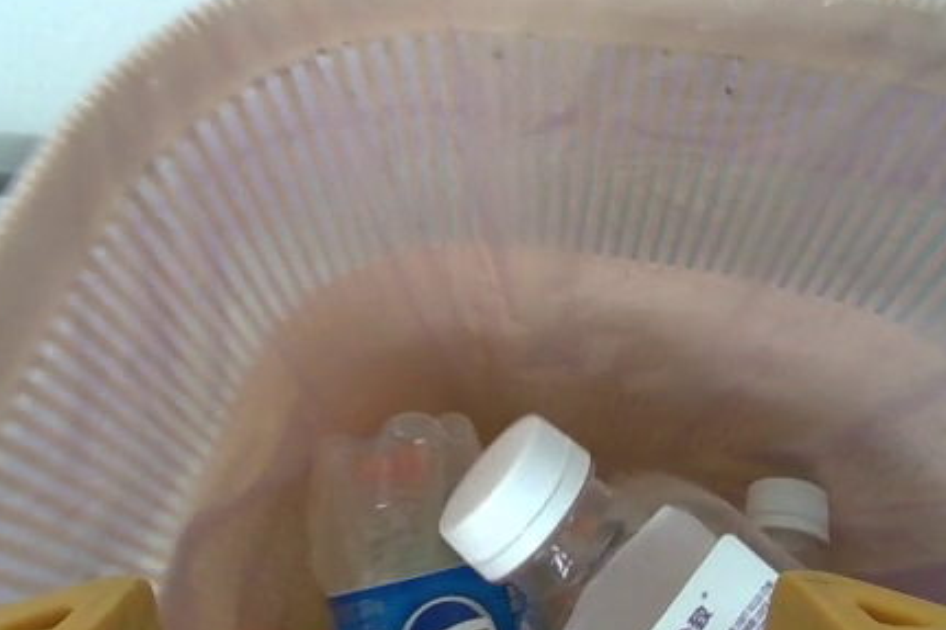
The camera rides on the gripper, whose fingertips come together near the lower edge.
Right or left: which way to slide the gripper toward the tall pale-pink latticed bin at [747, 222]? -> Right, no doubt.
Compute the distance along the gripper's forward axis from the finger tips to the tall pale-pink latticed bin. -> It's 14.5 centimeters.
